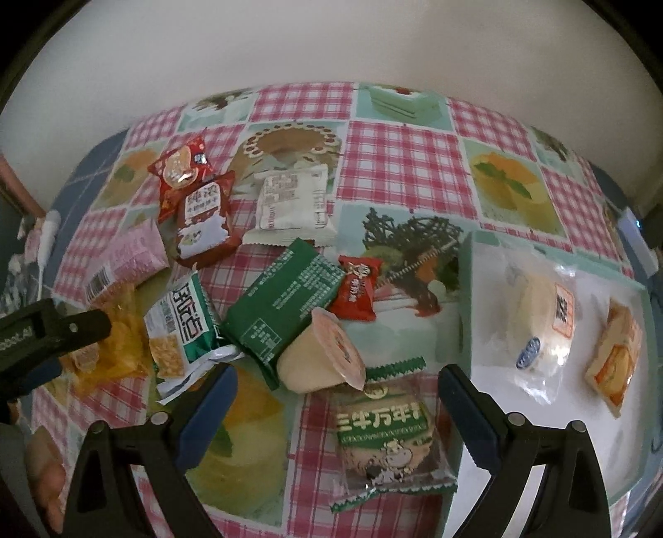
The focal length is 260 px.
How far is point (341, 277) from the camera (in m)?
0.14
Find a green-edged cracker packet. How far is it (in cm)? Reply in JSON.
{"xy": [182, 324], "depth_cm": 13.5}
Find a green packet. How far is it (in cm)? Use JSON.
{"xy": [272, 311], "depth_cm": 13.7}
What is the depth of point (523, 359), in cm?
10.4
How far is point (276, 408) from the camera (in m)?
0.14
